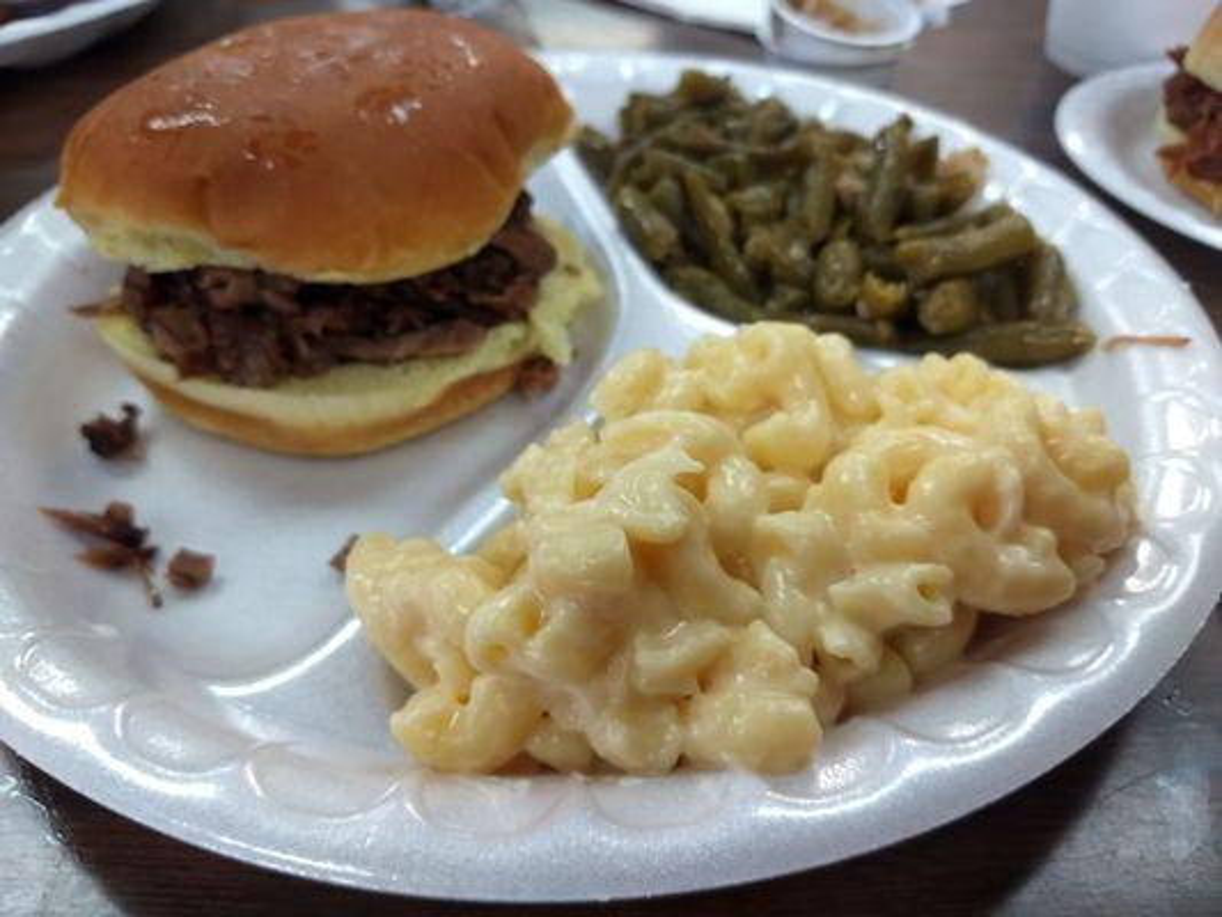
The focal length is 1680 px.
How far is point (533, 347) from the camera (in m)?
0.357
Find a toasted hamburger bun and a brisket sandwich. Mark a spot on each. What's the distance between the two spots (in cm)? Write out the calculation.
Toasted hamburger bun: at (315, 147), depth ≈ 32.5 cm
Brisket sandwich: at (333, 230), depth ≈ 32.4 cm
Gap in the image plane ≈ 1.7 cm
Depth gap = 32.5 − 32.4 = 0.1 cm
Distance = √(gap in the image plane² + depth gap²) = √(1.7² + 0.1²) = 1.7 cm
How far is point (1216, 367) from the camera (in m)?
0.323
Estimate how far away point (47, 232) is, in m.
0.368
